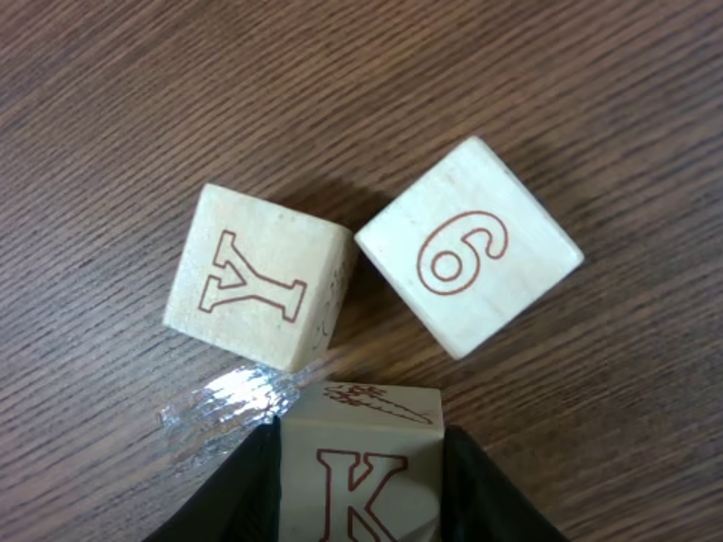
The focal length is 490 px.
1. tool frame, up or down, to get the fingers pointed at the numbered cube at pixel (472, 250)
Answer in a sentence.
In the gripper frame, pointing straight at the numbered cube at pixel (472, 250) requires the gripper to move up.
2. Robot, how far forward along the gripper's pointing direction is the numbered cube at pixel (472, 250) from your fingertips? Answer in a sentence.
Moving straight along its axis, the tool tip reaches the level of the numbered cube at pixel (472, 250) after 0.9 cm.
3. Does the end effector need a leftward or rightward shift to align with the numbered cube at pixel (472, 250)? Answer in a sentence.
Compared with the jaws, the numbered cube at pixel (472, 250) is off to the right.
